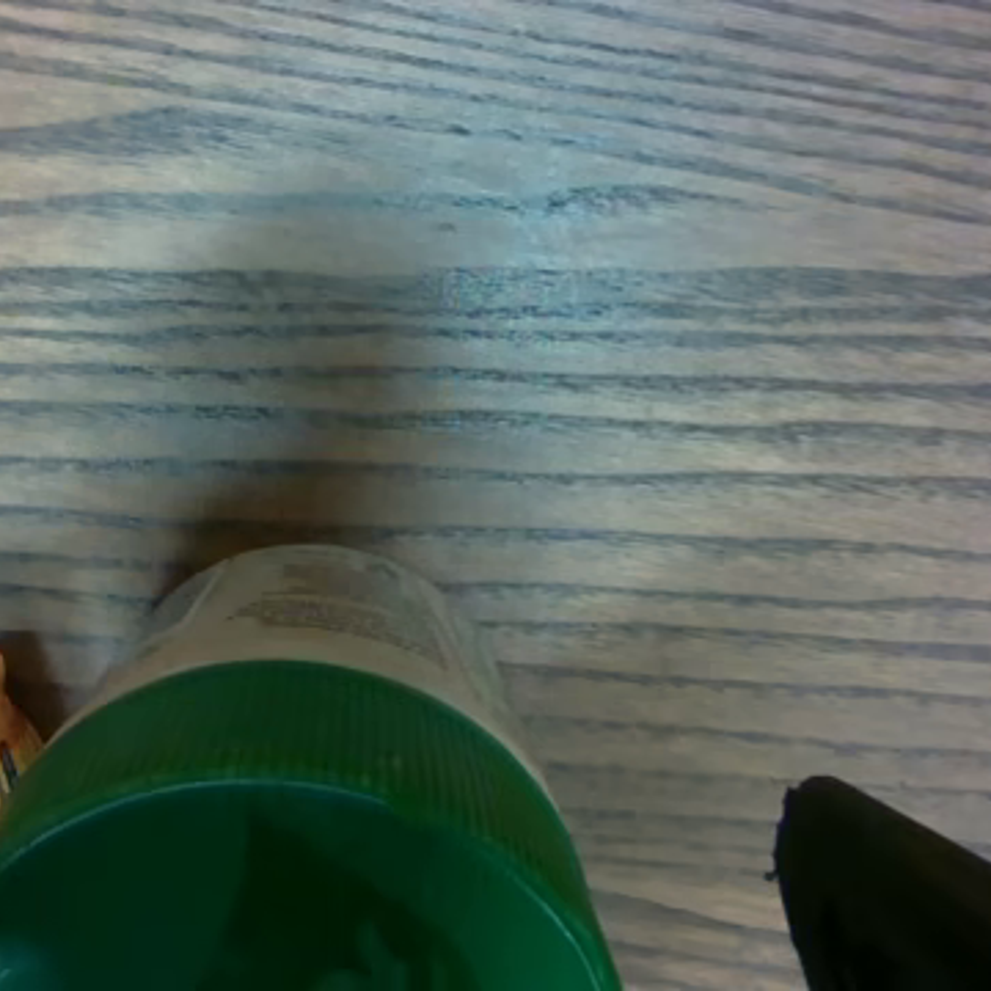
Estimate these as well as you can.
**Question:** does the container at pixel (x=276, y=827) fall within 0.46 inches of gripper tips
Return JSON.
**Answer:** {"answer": false}

